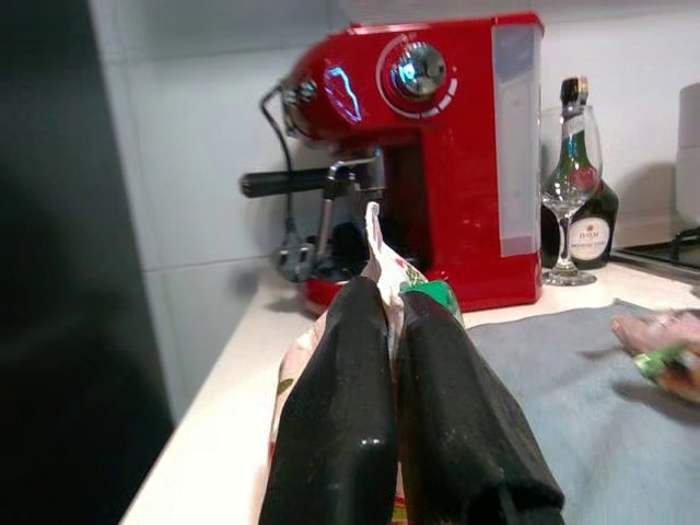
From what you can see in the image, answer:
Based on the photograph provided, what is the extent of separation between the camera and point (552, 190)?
53.2 cm

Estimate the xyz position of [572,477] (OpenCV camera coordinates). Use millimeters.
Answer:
(102, 98, 204)

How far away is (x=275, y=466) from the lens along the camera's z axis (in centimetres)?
6.1

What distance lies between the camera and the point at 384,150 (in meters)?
0.48

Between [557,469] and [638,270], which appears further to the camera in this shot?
[638,270]

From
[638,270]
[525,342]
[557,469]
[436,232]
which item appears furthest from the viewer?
[638,270]

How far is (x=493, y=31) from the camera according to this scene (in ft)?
1.31

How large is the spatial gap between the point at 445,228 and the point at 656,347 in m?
0.22

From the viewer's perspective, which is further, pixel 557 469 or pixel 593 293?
pixel 593 293

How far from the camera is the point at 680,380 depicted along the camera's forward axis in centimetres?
21.9

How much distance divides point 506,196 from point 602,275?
20.5 cm

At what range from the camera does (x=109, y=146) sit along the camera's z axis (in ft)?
1.84

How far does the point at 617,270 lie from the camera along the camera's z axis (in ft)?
1.81

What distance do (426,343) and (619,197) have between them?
2.350 feet

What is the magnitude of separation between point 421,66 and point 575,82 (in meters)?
0.26

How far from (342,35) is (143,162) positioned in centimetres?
35.1

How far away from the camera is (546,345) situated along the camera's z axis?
1.121 feet

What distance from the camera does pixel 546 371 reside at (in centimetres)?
29.9

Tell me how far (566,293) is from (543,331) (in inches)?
5.40

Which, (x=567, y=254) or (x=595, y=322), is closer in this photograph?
(x=595, y=322)

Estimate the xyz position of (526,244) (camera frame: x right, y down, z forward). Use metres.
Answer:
(0.175, -0.021, 0.447)

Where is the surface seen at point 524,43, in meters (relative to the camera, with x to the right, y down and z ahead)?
(0.159, -0.206, 0.409)

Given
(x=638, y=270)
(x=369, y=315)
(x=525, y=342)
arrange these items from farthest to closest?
(x=638, y=270), (x=525, y=342), (x=369, y=315)
